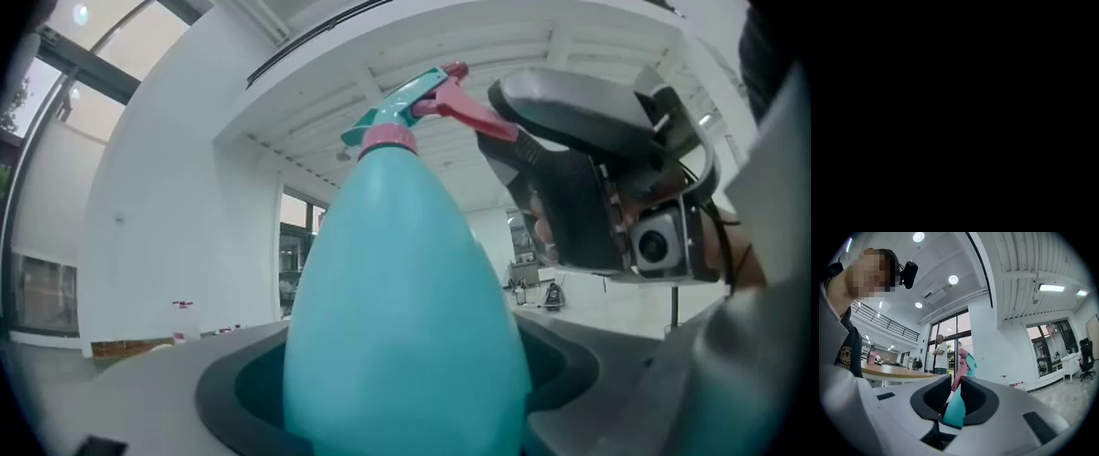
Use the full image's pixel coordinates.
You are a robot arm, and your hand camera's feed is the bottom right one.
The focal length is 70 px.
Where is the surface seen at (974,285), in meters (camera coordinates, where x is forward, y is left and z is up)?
(2.859, -0.903, 3.135)

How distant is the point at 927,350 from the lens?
4149 mm

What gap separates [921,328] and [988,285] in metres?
5.09

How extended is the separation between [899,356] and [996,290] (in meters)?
7.92

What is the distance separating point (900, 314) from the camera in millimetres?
3681

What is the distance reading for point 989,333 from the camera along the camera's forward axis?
7.865ft

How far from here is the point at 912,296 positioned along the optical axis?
3.15 metres

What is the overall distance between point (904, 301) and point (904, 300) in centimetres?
10.4

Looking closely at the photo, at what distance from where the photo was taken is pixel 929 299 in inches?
134.60

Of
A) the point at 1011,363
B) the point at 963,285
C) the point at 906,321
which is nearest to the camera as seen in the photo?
the point at 1011,363

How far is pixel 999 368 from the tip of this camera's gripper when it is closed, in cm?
239.3

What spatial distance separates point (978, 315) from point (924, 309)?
376.7 cm

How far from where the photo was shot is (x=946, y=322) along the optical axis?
13.790 ft

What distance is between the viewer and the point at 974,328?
2794mm

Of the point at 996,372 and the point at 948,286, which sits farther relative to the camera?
the point at 948,286

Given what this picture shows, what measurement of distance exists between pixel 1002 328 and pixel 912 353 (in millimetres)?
5853

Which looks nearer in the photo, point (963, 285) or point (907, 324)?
point (963, 285)

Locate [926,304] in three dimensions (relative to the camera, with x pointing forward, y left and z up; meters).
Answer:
(3.850, 2.055, 2.624)

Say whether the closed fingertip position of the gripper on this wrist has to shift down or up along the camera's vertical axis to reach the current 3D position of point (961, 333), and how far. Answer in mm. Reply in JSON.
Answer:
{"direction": "up", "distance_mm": 532}

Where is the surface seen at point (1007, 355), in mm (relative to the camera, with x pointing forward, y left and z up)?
(1872, -1652, -405)

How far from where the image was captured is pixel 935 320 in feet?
14.80

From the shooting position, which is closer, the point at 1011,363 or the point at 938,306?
the point at 1011,363

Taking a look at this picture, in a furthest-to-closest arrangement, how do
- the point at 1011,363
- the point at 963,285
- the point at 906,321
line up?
the point at 906,321
the point at 963,285
the point at 1011,363

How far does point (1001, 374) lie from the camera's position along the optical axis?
5.892 ft

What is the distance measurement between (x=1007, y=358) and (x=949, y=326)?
11.051 feet

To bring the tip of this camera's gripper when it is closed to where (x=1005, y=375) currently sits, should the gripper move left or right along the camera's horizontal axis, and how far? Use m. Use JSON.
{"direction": "right", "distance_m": 1.540}

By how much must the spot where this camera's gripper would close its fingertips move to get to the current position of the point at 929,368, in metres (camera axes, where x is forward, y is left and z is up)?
(3.535, 1.687, -1.436)
